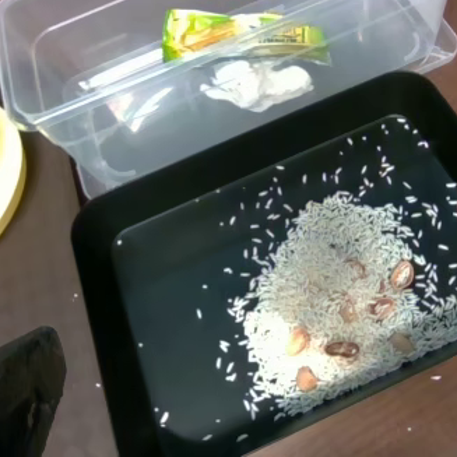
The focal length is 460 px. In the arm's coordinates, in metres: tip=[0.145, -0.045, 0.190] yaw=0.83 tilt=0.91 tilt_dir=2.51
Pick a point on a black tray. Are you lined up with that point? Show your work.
Black tray: pixel (150, 232)
Going straight down, the gripper lands at: (326, 411)
Error right in the image ≈ -0.125 m
Error up in the image ≈ 0.119 m
Image right, in the arm's axes = (cos(yaw), sin(yaw)) = (cos(0.83), sin(0.83)) = (0.675, 0.738)
Image up, in the arm's axes = (-sin(yaw), cos(yaw)) = (-0.738, 0.675)
Move = error right × image right + error up × image up = -0.125 × (0.675, 0.738) + 0.119 × (-0.738, 0.675) = (-0.172, -0.012) m
Goal = tip + move = (0.145, -0.045) + (-0.172, -0.012) = (-0.027, -0.057) m
Length of the move = √((-0.172)² + (-0.012)²) = 0.172 m
Lined up (within 0.02 m)? 0.172 ≥ 0.02, so no
